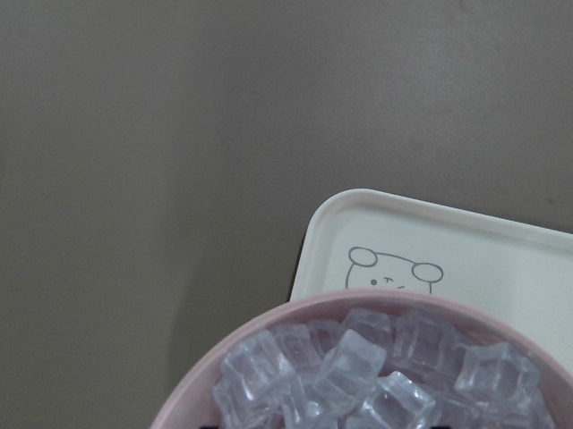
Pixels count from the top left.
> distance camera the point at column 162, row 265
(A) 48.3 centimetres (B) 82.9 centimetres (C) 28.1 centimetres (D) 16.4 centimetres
(C)
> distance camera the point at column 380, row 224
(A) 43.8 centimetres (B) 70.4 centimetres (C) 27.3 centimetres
(C)
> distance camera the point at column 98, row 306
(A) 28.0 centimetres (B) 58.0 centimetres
(A)
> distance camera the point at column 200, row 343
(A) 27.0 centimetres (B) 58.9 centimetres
(A)
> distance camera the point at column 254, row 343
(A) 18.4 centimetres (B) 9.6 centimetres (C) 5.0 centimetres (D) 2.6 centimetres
(A)
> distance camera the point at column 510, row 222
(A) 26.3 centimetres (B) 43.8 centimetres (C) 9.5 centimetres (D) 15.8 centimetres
(A)
